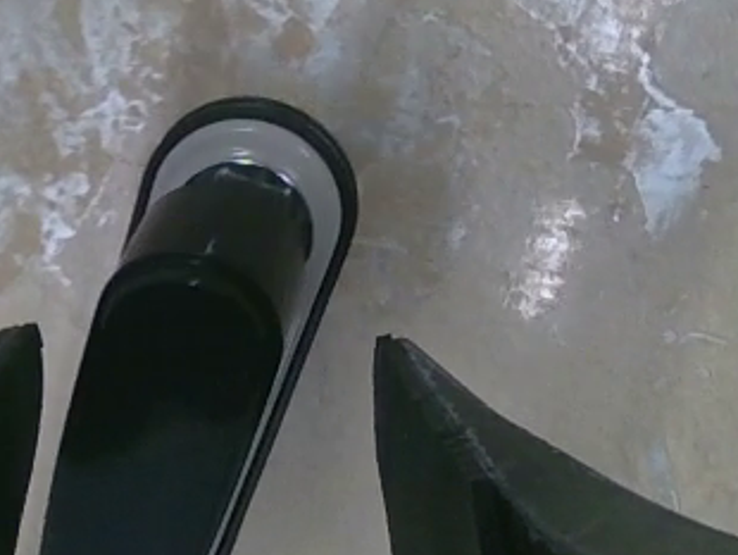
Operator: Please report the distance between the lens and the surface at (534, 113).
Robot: 17.5 centimeters
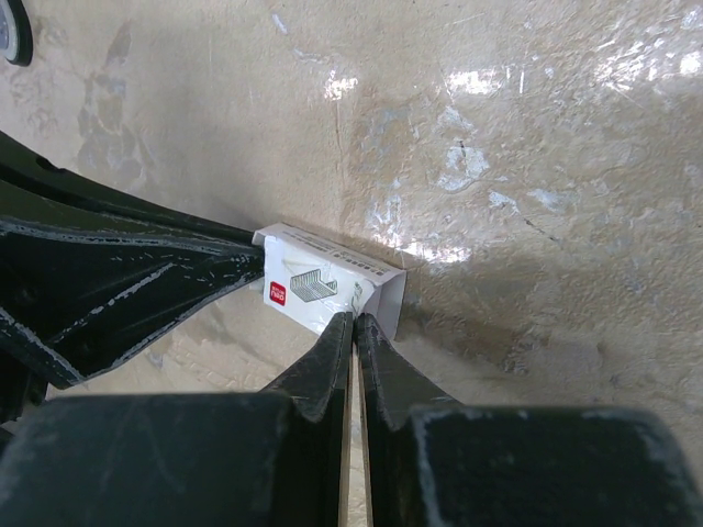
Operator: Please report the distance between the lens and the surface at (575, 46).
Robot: 10.4 centimeters
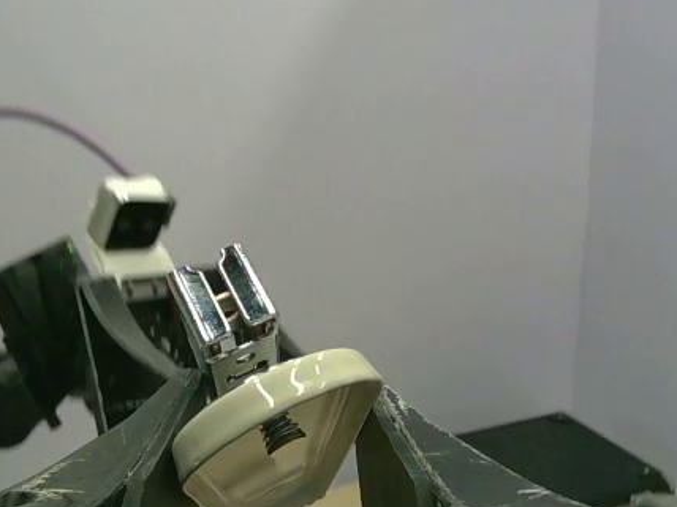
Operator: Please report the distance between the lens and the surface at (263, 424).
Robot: 9.5 centimeters
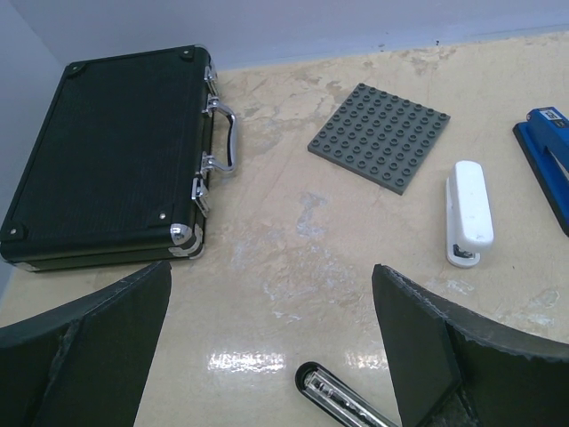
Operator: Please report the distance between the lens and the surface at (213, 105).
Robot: 43.4 centimeters
